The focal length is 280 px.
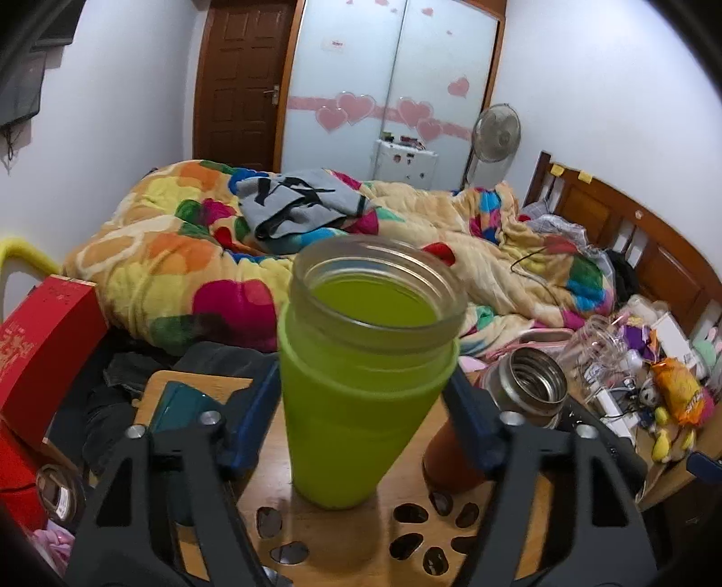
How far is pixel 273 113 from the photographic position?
2038mm

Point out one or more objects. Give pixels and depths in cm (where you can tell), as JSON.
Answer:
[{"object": "round wooden table", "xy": [361, 533]}, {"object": "teal box", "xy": [181, 406], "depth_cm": 13.3}, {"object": "red flask", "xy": [455, 460], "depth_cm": 15.5}, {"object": "clear glass jar", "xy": [595, 339]}, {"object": "green cup", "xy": [361, 398], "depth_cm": 7.0}, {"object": "brown door", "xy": [239, 86], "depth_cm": 179.9}]

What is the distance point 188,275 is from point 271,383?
362 mm

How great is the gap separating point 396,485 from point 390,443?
13.4 cm

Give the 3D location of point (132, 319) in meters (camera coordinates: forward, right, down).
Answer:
(0.329, -0.366, 0.045)

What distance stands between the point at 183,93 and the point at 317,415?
2.877 m

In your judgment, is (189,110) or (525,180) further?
(189,110)

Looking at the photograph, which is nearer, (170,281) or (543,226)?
(170,281)

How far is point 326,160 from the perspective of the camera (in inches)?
74.36

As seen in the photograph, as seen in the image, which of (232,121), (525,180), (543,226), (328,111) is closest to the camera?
(543,226)

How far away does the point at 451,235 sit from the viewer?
0.722 meters

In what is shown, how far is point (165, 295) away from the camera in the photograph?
344mm

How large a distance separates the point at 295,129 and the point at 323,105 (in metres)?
0.269

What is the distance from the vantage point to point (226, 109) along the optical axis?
191.3 cm

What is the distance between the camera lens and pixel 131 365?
332 mm

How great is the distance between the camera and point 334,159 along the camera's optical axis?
1.888m

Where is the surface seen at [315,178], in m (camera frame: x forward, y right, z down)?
(0.769, -0.136, -0.337)

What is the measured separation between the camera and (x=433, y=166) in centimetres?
157.8
